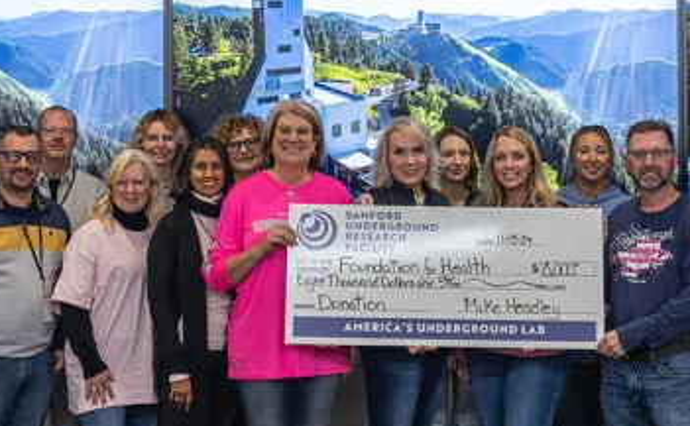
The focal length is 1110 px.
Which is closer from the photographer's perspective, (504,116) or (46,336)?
(46,336)

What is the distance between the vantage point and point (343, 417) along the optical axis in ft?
15.6

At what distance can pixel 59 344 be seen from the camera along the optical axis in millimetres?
3888

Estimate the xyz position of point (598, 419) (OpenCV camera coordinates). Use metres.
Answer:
(0.96, 0.78, 4.13)

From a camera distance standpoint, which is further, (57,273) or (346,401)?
(346,401)

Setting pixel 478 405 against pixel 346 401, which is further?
pixel 346 401

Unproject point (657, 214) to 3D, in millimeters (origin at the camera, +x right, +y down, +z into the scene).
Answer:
(961, 6, 3334)

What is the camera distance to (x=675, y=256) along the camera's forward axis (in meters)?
3.27

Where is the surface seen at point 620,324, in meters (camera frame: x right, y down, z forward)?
(0.85, 0.34, 3.34)

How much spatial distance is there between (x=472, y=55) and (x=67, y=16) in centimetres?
171

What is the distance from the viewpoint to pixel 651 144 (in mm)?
3293

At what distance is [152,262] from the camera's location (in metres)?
3.65

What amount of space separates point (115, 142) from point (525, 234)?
2019 mm

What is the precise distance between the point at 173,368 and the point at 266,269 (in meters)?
0.46

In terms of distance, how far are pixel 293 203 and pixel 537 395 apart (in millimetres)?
979

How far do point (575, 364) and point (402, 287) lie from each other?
3.15 ft

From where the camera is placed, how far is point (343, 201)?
3.60 metres

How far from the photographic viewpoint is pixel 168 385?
373cm

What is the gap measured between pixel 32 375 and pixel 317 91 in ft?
5.33

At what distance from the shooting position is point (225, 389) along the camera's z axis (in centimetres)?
383

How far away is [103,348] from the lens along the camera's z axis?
12.1 feet
